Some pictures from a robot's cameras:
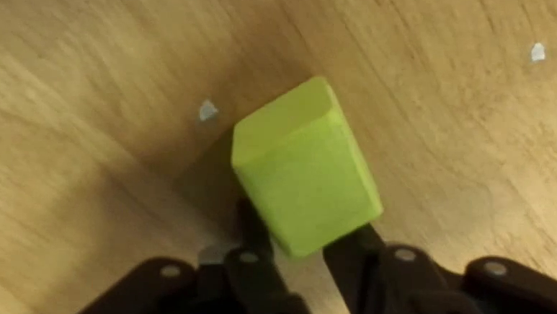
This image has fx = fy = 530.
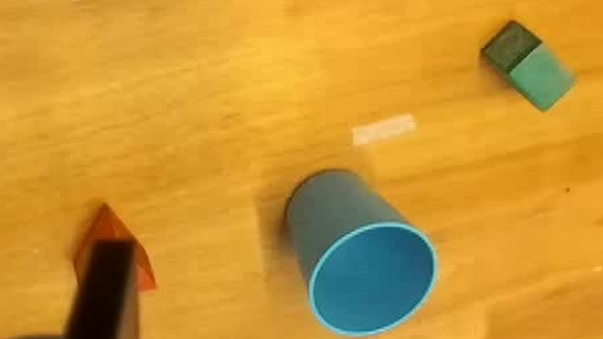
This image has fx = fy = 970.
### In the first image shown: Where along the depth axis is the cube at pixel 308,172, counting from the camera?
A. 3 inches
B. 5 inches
B

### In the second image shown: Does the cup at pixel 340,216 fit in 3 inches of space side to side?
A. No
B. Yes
A

